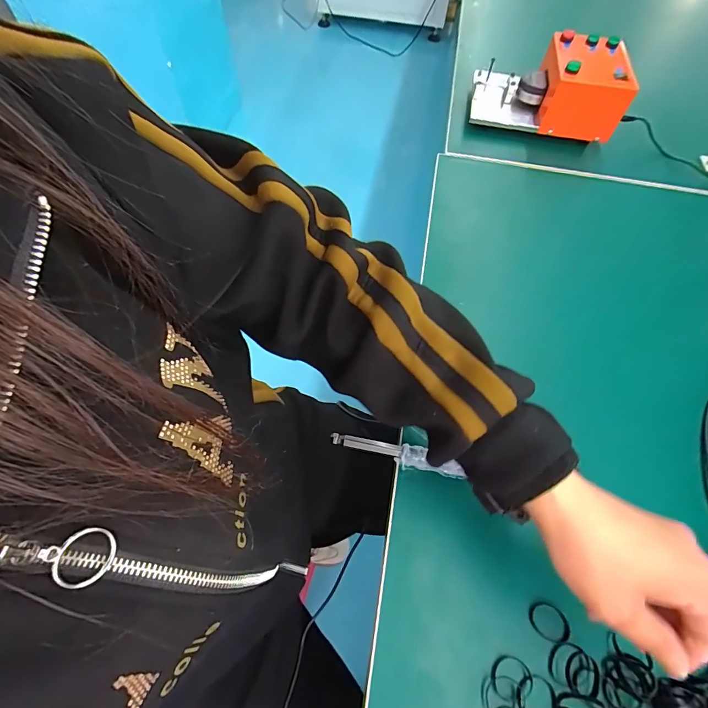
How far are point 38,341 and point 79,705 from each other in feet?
0.48

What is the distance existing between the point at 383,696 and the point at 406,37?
287.8 centimetres

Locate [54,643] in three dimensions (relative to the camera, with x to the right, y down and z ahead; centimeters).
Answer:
(-10.9, 10.6, 14.1)

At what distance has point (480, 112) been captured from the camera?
24.74 inches

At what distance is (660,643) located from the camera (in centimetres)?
21.5

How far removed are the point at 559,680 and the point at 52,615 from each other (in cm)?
31.7

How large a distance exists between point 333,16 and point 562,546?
286.7 cm

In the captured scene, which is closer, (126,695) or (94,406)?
(94,406)

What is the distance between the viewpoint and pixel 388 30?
221.9 centimetres

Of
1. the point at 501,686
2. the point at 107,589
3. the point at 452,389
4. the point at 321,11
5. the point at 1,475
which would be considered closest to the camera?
the point at 1,475

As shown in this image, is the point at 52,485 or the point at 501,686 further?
the point at 501,686

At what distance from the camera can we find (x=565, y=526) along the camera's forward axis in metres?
0.22

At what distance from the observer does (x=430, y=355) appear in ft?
0.82

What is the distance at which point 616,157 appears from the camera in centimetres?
58.5

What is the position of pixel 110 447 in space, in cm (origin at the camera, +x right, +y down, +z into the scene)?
(-9.2, 3.5, 14.5)

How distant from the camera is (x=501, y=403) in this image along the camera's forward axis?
0.23 meters

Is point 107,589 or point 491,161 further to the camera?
point 491,161

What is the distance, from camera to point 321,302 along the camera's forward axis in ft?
0.87

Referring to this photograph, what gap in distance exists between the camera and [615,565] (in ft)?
0.67

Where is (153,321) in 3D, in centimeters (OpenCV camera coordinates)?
(-10.3, -1.6, 19.7)

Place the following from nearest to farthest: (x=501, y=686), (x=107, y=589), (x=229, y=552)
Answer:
(x=107, y=589)
(x=229, y=552)
(x=501, y=686)

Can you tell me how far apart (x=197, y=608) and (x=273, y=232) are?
19.4 cm
